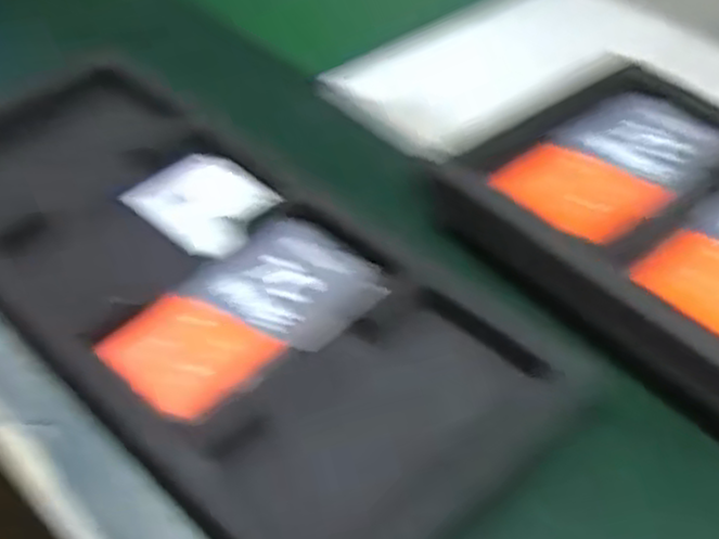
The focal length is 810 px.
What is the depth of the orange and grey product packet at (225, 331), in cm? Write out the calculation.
Endpoints: (137, 394), (347, 249)
True span ≈ 16.2 cm
Span in the image = √((347 − 137)² + (394 − 249)²) = 255 px
Depth = focal length × true span / span in the image = 810 × 16.2 / 255 = 51.5 cm
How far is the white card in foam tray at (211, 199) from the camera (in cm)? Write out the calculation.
Endpoints: (155, 174), (244, 243)
True span ≈ 8.3 cm
Span in the image = √((244 − 155)² + (243 − 174)²) = 113 px
Depth = focal length × true span / span in the image = 810 × 8.3 / 113 = 59.5 cm
